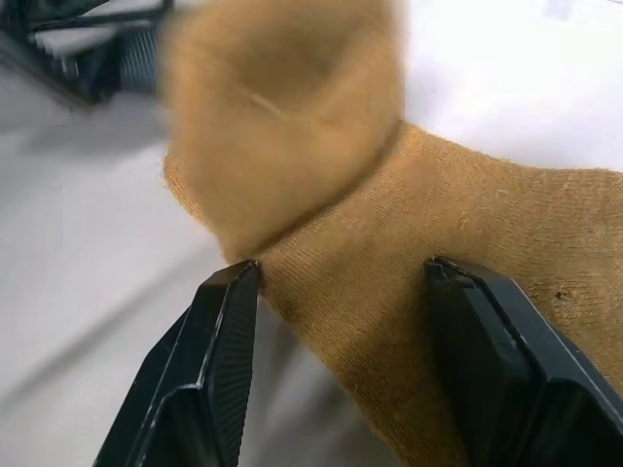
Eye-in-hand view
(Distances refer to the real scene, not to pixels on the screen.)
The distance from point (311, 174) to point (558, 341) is 7cm.
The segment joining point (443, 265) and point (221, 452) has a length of 6cm.
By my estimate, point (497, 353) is 6cm from the camera.
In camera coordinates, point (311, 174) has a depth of 10cm.
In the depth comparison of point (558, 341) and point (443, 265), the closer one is point (558, 341).
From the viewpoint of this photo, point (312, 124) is 10cm away.
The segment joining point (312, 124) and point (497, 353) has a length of 7cm.
